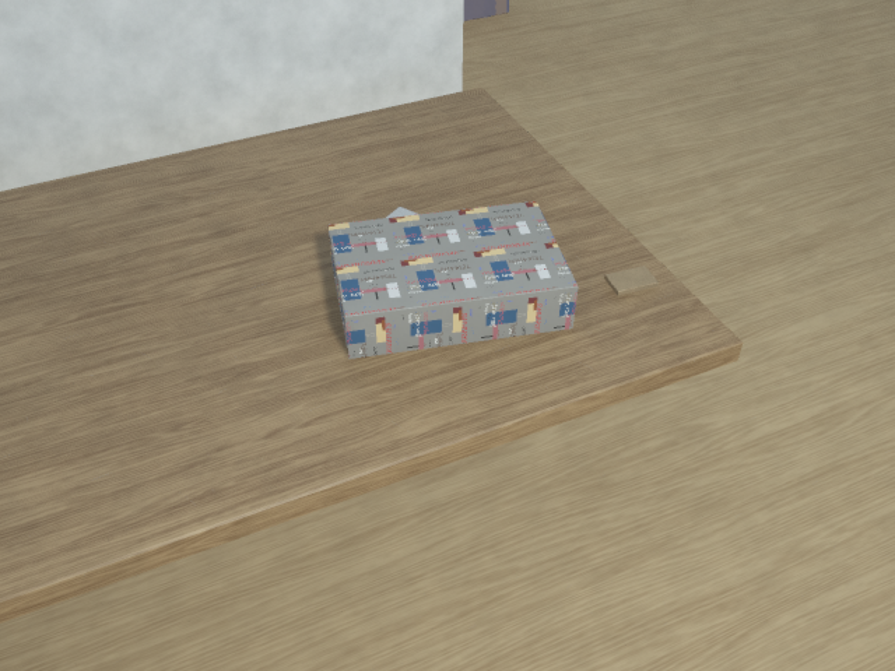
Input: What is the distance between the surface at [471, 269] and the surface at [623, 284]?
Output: 7.1 inches
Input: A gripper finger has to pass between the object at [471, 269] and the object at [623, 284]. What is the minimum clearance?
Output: 2.4 inches
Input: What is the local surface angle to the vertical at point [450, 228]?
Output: 90 deg
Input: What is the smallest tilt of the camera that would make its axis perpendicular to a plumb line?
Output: 43 deg
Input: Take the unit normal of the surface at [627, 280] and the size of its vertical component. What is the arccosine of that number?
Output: 0 deg
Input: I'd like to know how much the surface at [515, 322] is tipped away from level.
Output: 90 deg
